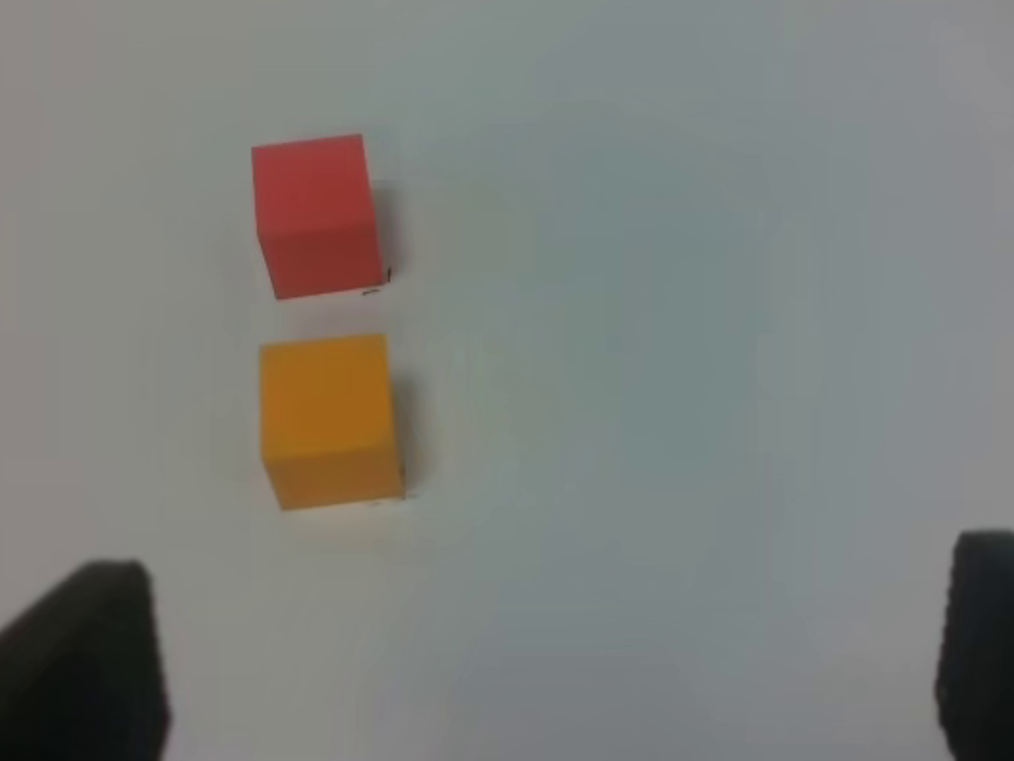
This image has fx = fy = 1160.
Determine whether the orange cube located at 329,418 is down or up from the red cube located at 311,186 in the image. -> down
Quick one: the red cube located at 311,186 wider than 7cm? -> no
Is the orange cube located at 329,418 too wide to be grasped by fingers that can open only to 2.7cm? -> yes
